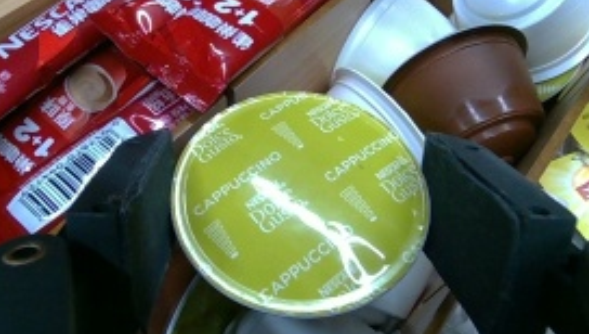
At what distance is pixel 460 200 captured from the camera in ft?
0.277

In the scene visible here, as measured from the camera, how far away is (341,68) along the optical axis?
15.9cm

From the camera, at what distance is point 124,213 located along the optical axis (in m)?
0.066

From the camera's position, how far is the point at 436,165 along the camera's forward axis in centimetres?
9.2

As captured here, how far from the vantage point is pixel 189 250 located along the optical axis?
80 millimetres

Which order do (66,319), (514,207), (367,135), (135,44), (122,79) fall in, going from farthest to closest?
(122,79) → (135,44) → (367,135) → (514,207) → (66,319)

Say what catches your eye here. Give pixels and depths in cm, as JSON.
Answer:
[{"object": "green-lidded capsule", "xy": [299, 202], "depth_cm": 8.6}]

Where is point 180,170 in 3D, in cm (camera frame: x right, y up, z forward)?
(-2.2, -0.1, 8.9)

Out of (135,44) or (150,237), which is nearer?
(150,237)

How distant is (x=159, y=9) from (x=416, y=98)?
80 mm

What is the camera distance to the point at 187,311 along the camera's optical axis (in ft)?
0.349

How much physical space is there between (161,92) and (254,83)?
2.5cm

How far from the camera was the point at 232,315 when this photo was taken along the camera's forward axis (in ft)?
0.389

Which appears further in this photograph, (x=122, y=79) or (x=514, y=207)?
(x=122, y=79)

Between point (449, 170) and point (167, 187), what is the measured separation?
52mm

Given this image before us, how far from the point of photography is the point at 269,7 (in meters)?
0.127

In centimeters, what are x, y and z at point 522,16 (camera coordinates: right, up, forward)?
(7.2, 4.7, 15.2)
